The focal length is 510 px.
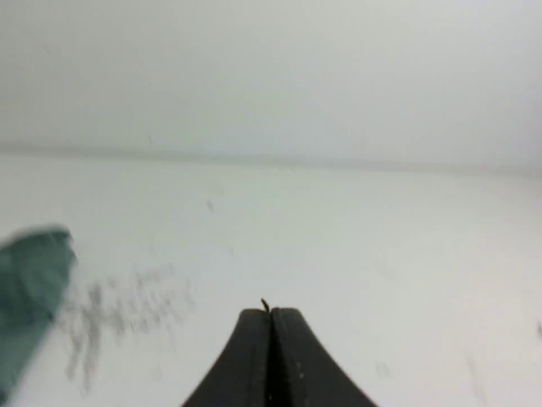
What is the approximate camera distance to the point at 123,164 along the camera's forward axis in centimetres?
72.3

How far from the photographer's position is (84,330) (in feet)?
1.297

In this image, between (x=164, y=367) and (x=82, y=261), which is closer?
(x=164, y=367)

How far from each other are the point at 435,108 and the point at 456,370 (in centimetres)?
41.4

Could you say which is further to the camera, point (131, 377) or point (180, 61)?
point (180, 61)

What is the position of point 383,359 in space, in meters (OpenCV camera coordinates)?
(0.087, 0.120, 0.396)

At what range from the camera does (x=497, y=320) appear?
45.7cm

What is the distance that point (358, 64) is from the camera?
667 millimetres

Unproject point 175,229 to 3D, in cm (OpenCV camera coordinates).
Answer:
(-10.5, 2.9, 55.6)

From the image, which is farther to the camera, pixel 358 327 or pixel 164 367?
pixel 358 327

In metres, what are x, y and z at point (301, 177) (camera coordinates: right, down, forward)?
(0.043, -0.038, 0.733)

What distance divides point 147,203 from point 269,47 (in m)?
0.247

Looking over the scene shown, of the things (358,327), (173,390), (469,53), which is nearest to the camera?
(173,390)

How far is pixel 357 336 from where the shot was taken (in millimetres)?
419

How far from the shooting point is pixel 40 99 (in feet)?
2.165

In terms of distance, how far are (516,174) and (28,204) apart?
2.263 ft

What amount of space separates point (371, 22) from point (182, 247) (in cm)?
36.2

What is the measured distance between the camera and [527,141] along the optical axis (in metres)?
0.747

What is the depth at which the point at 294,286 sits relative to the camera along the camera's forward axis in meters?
0.475

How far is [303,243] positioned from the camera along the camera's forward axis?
21.69 inches

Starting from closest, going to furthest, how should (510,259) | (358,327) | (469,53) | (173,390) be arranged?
(173,390) → (358,327) → (510,259) → (469,53)

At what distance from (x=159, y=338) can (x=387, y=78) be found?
0.458 metres

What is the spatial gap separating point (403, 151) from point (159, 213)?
0.364 meters
